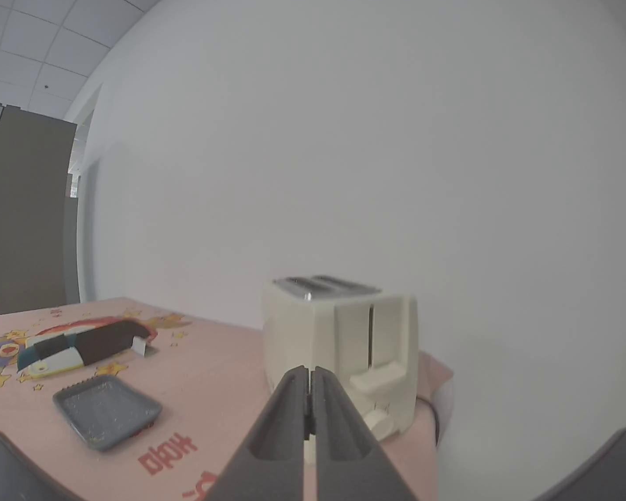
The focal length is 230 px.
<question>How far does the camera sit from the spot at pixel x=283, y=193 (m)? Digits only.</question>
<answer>0.527</answer>
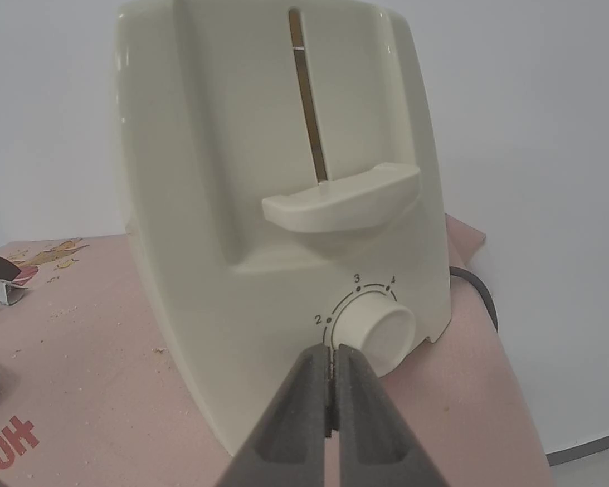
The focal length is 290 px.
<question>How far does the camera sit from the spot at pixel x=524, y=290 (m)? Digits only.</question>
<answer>0.342</answer>
